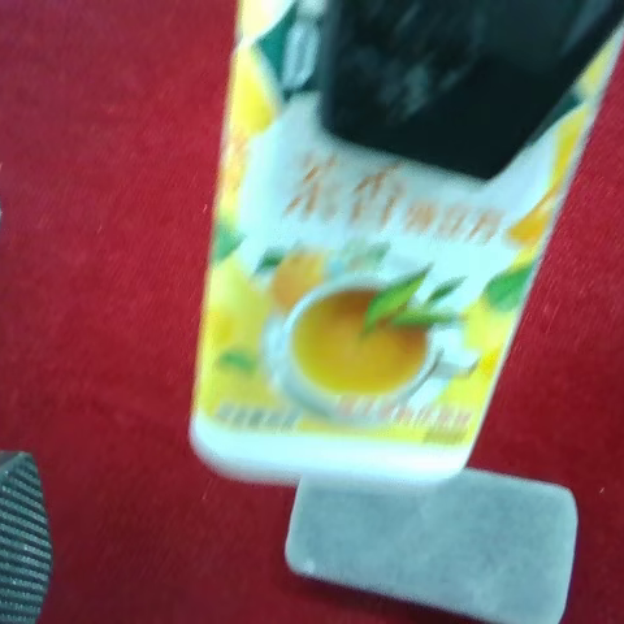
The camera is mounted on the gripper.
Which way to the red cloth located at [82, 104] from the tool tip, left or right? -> left
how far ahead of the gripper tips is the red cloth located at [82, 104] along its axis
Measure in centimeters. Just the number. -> 34.3
